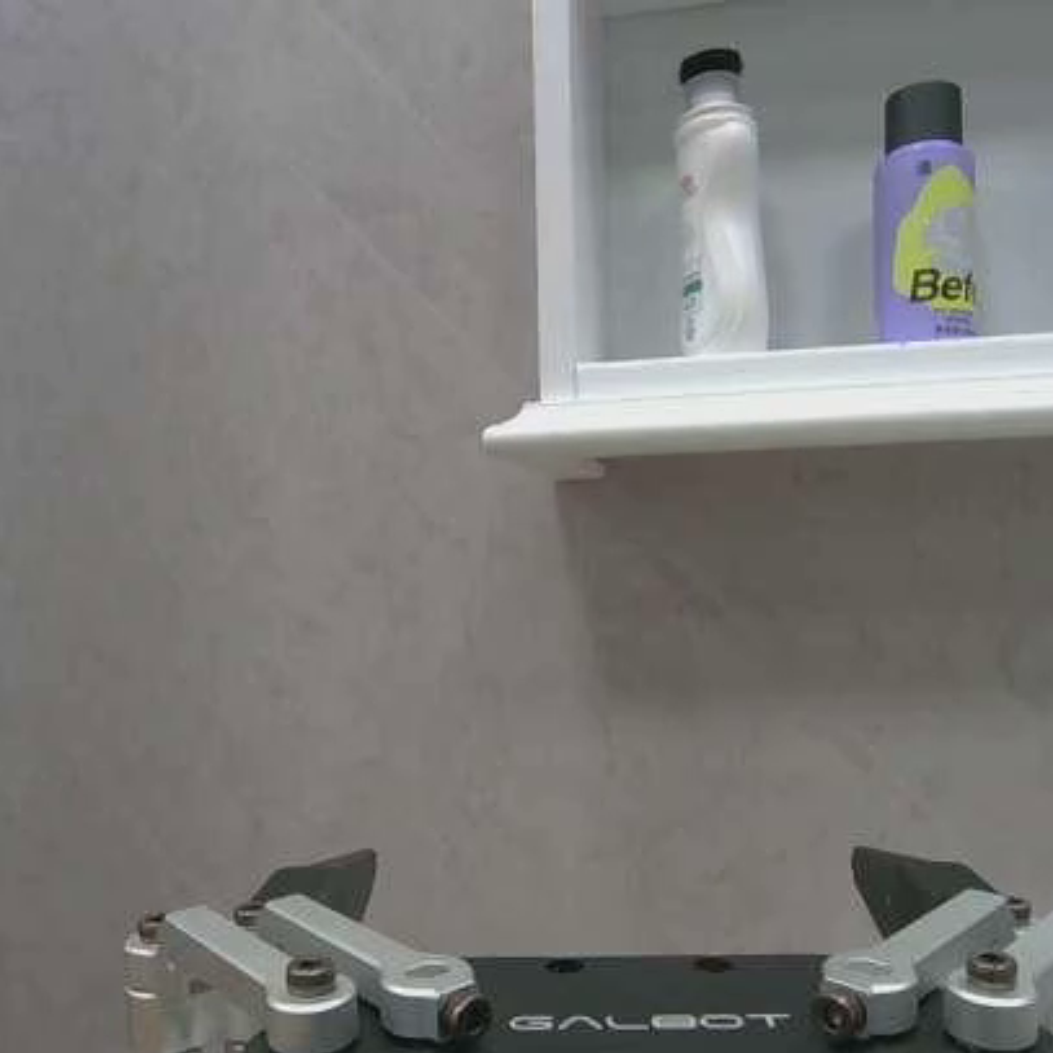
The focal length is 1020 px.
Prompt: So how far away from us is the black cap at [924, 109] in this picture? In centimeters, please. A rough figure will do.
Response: 45 centimeters

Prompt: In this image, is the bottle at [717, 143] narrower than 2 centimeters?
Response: no

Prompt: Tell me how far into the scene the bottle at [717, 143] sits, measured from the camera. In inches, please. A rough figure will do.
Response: 18 inches

